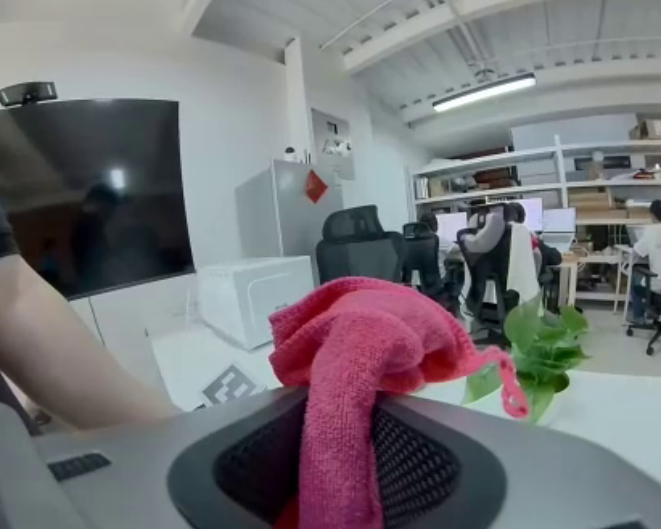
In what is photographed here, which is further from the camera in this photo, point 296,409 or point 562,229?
point 562,229

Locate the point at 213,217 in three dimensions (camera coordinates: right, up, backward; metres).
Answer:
(-0.790, 0.314, -1.540)

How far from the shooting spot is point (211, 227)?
1533 millimetres

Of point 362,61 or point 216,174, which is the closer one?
point 216,174

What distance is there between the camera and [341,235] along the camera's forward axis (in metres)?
1.274

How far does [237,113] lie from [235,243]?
98.5cm

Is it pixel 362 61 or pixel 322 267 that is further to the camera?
pixel 362 61

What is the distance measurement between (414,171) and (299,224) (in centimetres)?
252.8

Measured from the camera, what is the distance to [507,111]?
2.490 meters

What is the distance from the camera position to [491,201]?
2392 mm

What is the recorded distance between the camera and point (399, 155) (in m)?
3.094

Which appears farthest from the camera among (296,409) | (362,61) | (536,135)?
(536,135)

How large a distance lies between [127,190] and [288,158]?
93.3 centimetres

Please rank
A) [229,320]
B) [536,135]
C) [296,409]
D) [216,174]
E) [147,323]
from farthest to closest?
1. [536,135]
2. [216,174]
3. [147,323]
4. [229,320]
5. [296,409]

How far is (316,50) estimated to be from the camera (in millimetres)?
1816

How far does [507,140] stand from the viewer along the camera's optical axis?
337.1 centimetres

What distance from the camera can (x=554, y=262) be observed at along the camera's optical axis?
4.543 feet

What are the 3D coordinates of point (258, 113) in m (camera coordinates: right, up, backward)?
(-0.581, 1.194, -1.714)

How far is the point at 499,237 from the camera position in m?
1.243

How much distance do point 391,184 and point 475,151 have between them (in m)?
2.511

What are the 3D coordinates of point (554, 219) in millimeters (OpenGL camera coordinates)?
(2091, 439, -1744)

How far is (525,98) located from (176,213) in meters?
3.988

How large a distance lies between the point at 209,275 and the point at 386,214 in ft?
7.803
